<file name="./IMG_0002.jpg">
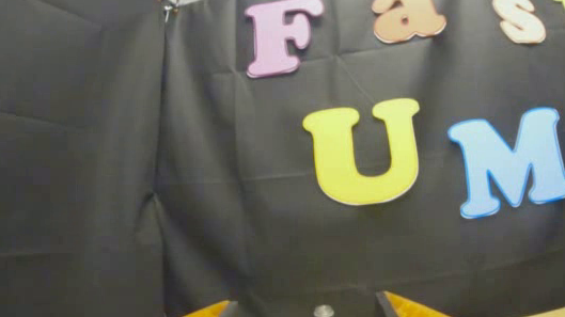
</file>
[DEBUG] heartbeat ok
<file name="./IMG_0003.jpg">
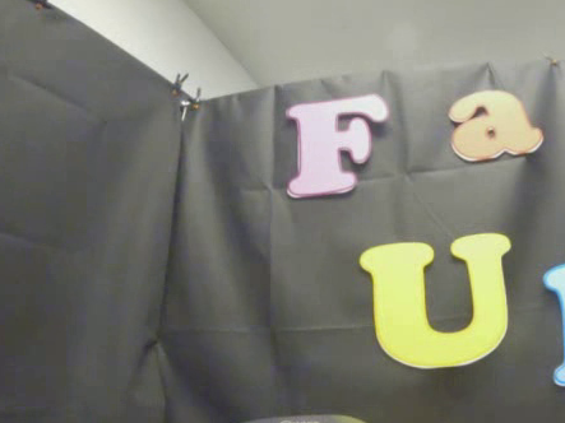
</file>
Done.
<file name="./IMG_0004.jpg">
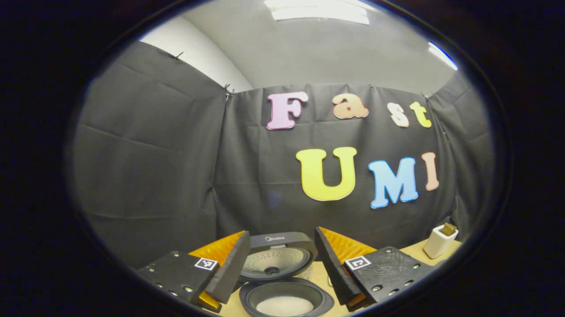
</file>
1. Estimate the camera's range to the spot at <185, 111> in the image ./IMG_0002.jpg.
118.9 centimetres
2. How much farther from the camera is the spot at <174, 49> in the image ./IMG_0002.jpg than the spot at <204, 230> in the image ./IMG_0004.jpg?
63.0 centimetres
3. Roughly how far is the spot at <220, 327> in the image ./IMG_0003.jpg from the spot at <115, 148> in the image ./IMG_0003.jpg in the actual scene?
63.8 centimetres
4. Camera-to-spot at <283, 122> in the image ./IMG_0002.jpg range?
107.4 centimetres
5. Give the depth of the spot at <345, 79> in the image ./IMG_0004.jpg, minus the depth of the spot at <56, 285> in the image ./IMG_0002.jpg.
151.4 centimetres
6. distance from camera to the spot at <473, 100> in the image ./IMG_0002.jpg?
90.6 centimetres
